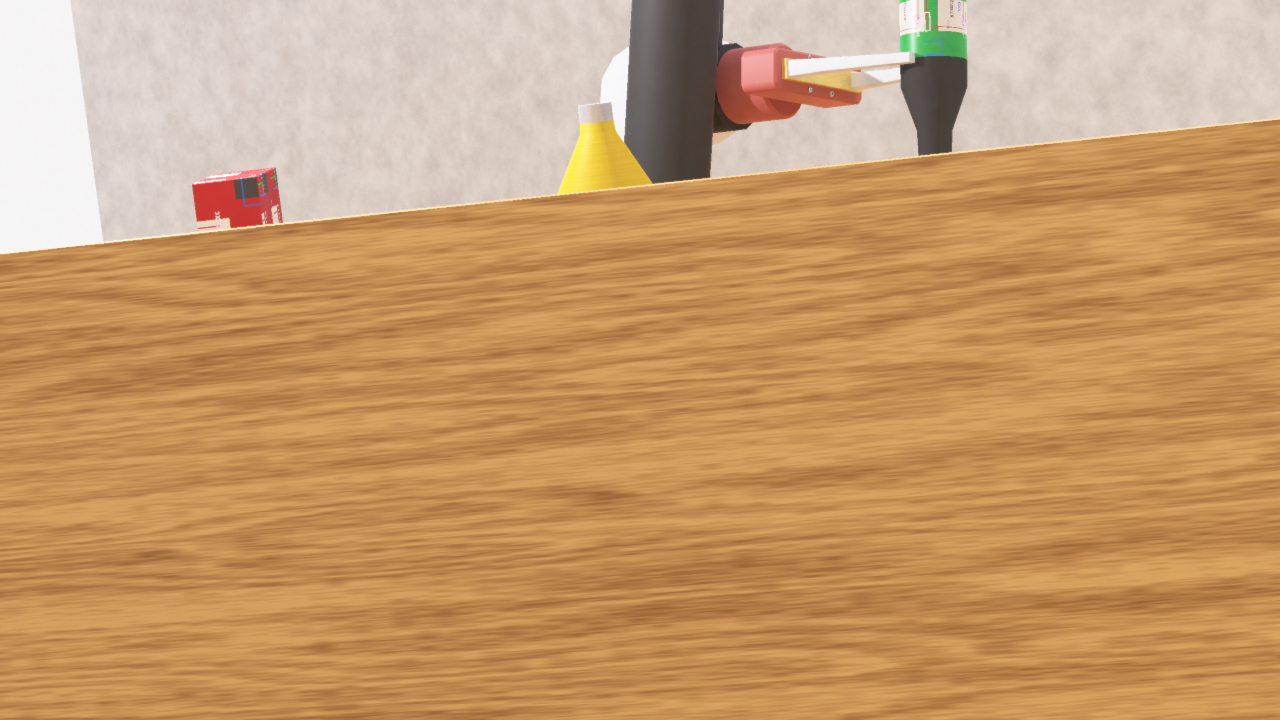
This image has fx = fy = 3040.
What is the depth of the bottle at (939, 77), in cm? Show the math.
True span ≈ 5.9 cm
Edges: (900, 78), (967, 77)
Span in pixels = sqrt((967 - 900)^2 + (78 - 77)^2) = 67 px
Depth = focal length * true span / span in pixels = 3040 * 5.9 / 67 = 267.7 cm
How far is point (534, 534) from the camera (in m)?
2.081
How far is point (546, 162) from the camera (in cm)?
679.9
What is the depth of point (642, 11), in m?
2.790
